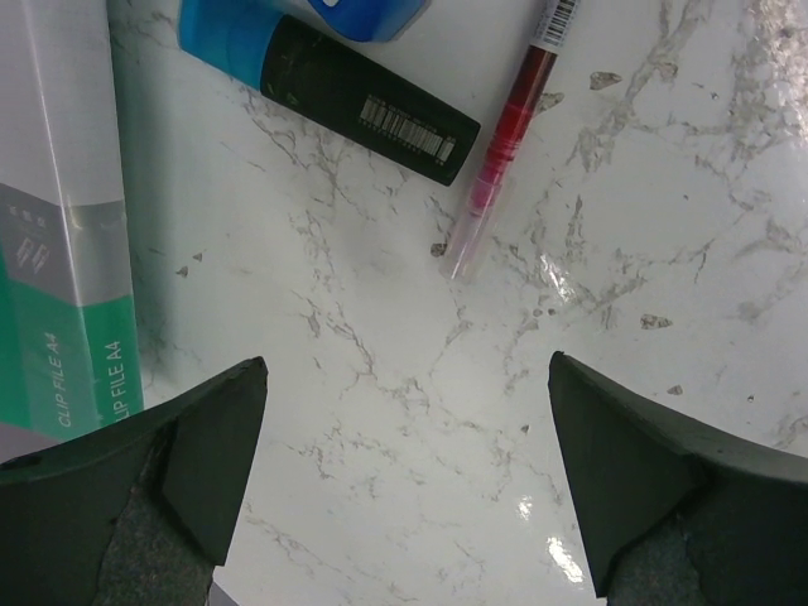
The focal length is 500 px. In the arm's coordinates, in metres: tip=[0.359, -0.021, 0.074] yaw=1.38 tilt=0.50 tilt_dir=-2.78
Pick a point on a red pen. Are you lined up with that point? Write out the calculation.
Red pen: at (470, 232)
Going straight down, the gripper lands at: (448, 286)
Offset right in the image ≈ 0.008 m
Offset up in the image ≈ 0.025 m
Image right, in the arm's axes = (cos(yaw), sin(yaw)) = (cos(1.38), sin(1.38)) = (0.190, 0.982)
Image up, in the arm's axes = (-sin(yaw), cos(yaw)) = (-0.982, 0.190)
Move = offset right * image right + offset up * image up = 0.008 * (0.190, 0.982) + 0.025 * (-0.982, 0.190) = (-0.023, 0.013) m
Target = tip + move = (0.359, -0.021) + (-0.023, 0.013) = (0.336, -0.008) m
Distance to move = sqrt((-0.023)^2 + 0.013^2) = 0.026 m
Lined up (within 0.02 m)? 0.026 >= 0.02, so no
